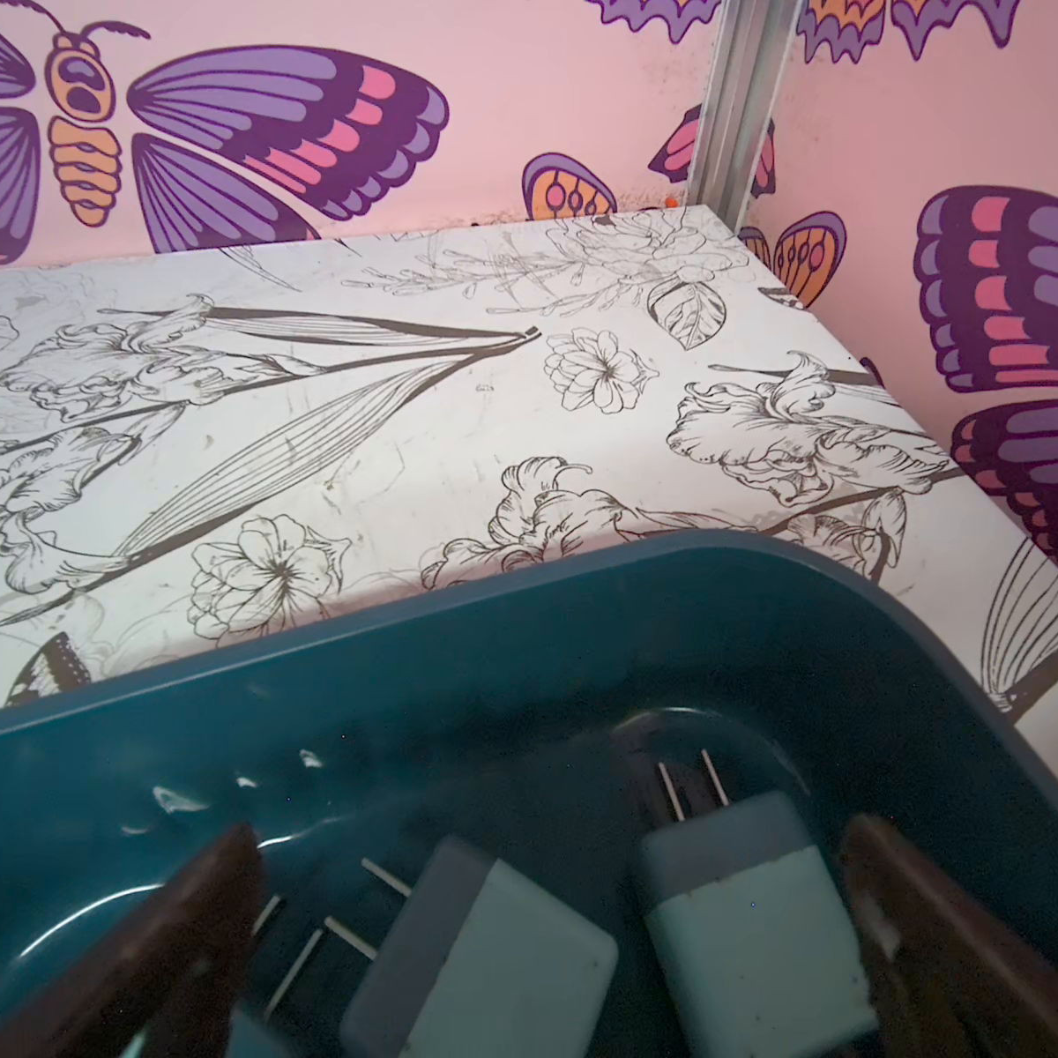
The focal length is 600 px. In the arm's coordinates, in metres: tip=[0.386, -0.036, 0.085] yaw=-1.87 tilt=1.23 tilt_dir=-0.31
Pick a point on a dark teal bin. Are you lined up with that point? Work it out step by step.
Dark teal bin: at (458, 711)
Where the gripper would land if lowered vertically: (550, 932)
Error right in the image ≈ -0.026 m
Error up in the image ≈ 0.046 m
Image right, in the arm's axes = (cos(yaw), sin(yaw)) = (cos(-1.87), sin(-1.87)) = (-0.295, -0.956)
Image up, in the arm's axes = (-sin(yaw), cos(yaw)) = (0.956, -0.295)
Move = error right * image right + error up * image up = -0.026 * (-0.295, -0.956) + 0.046 * (0.956, -0.295) = (0.052, 0.011) m
New position = tip + move = (0.386, -0.036) + (0.052, 0.011) = (0.438, -0.025) m
Length of the move = sqrt(0.052^2 + 0.011^2) = 0.053 m
Lined up (within 0.02 m)? 0.053 >= 0.02, so no
